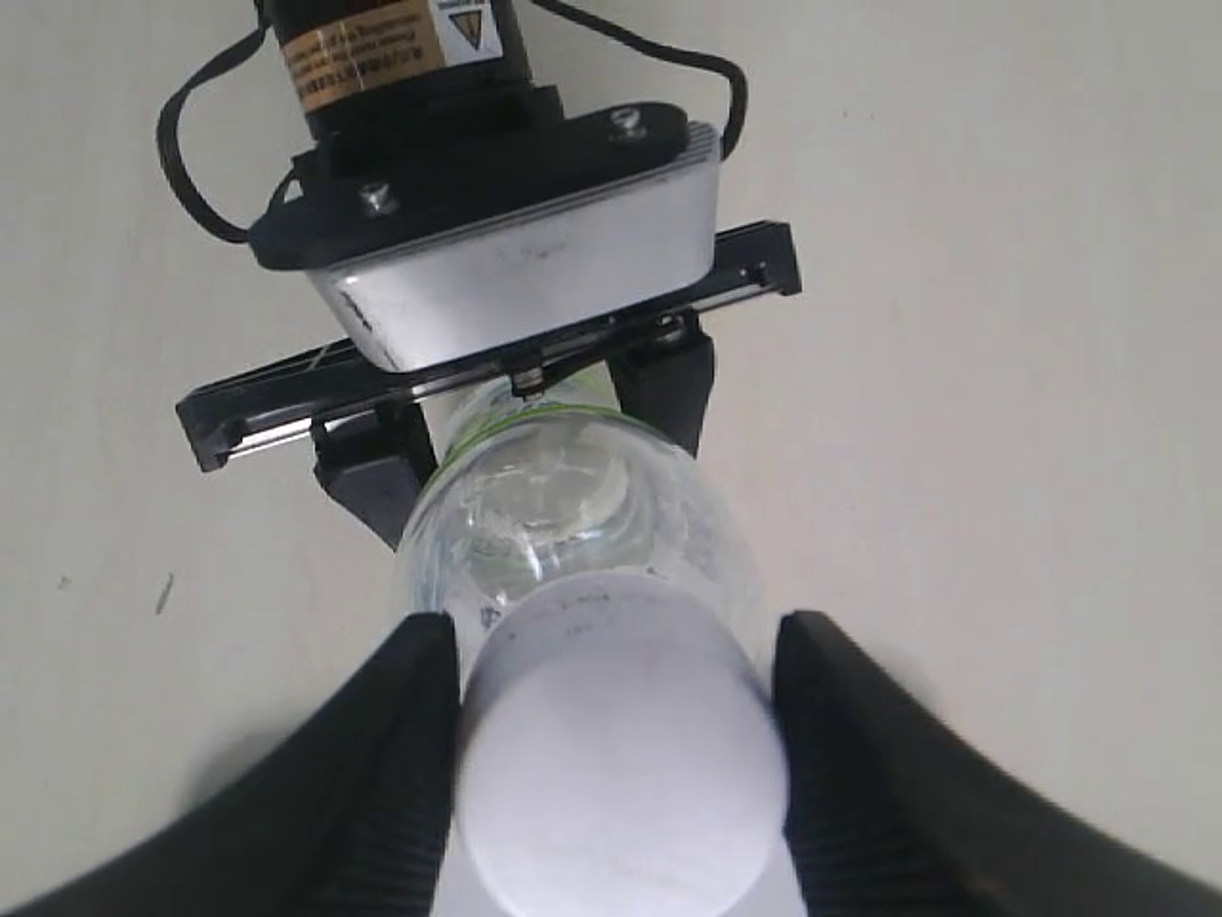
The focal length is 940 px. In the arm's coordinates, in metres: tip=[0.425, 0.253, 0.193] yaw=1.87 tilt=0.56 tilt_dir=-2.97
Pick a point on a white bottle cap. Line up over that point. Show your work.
White bottle cap: at (619, 755)
Going straight down, the gripper lands at: (620, 686)
Error right in the image ~ -0.003 m
Error up in the image ~ -0.005 m
Image right, in the arm's axes = (cos(yaw), sin(yaw)) = (cos(1.87), sin(1.87)) = (-0.295, 0.956)
Image up, in the arm's axes = (-sin(yaw), cos(yaw)) = (-0.956, -0.295)
Move = error right * image right + error up * image up = -0.003 * (-0.295, 0.956) + (-0.005) * (-0.956, -0.295) = (0.006, -0.001) m
Goal = tip + move = (0.425, 0.253) + (0.006, -0.001) = (0.431, 0.252) m
Distance to move = sqrt(0.006**2 + (-0.001)**2) = 0.006 m
Lined up before moving (within 0.02 m)? 0.006 < 0.02, so yes
